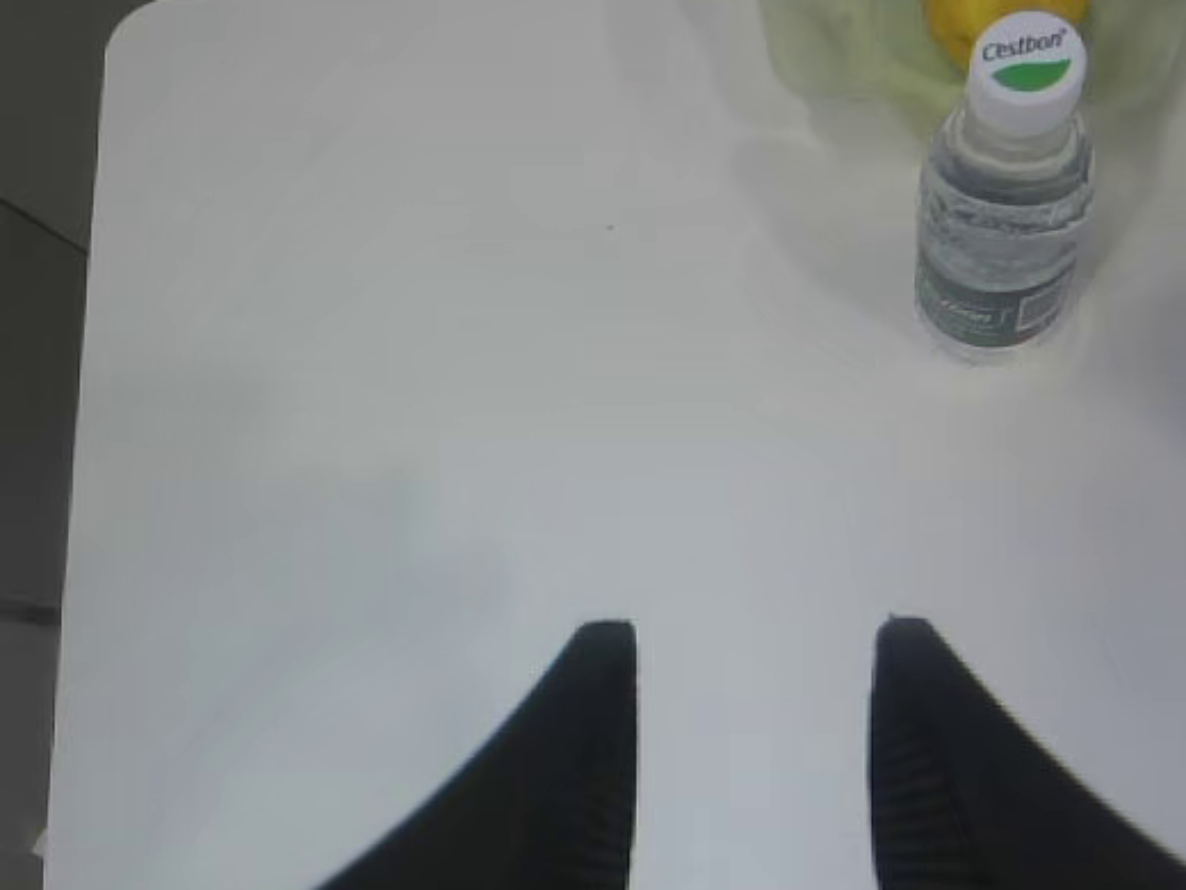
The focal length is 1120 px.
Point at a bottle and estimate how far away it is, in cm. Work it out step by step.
Position in the image: (1006, 174)
Edge pixels: (922, 182), (1091, 191)
Apparent span = √((1091 − 922)² + (191 − 182)²) = 169 px
Real span ≈ 5.3 cm
Distance = focal length × real span / apparent span = 1120 × 5.3 / 169 = 35.1 cm
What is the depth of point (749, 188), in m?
0.516
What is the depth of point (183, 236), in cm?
55.9
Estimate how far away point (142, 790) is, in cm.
47.1
